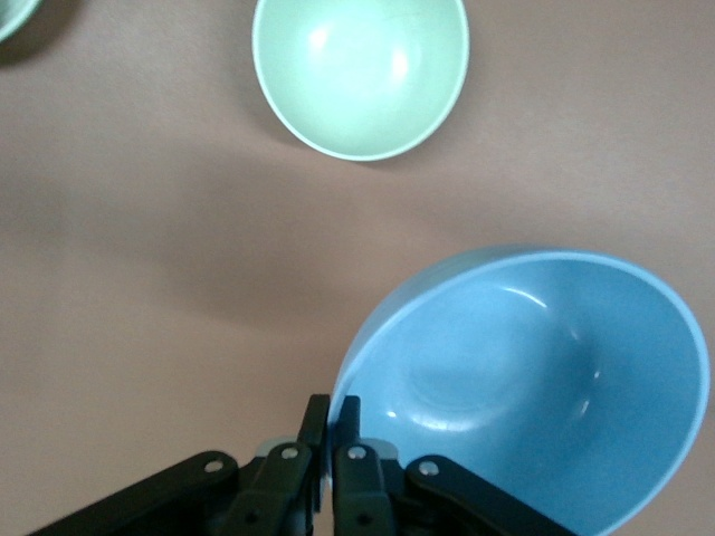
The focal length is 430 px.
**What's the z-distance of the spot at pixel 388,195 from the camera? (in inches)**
approximately 14 inches

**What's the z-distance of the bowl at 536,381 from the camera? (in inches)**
approximately 7 inches

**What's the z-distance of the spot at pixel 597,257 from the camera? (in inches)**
approximately 5 inches

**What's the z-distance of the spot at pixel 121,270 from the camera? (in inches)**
approximately 14 inches

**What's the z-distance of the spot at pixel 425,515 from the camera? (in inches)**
approximately 4 inches

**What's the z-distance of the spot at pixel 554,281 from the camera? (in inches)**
approximately 7 inches

